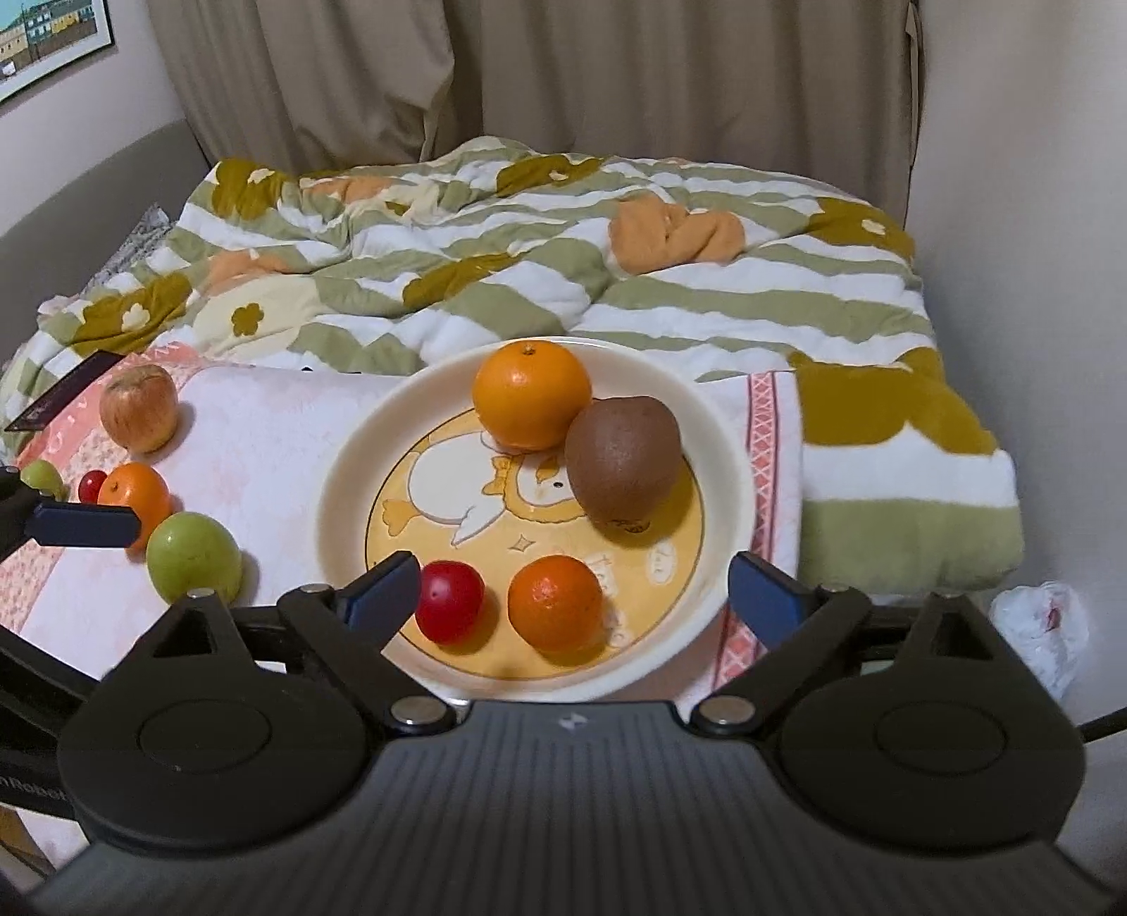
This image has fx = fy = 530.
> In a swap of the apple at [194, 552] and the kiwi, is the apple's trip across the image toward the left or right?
Right
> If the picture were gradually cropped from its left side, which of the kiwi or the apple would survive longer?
The kiwi
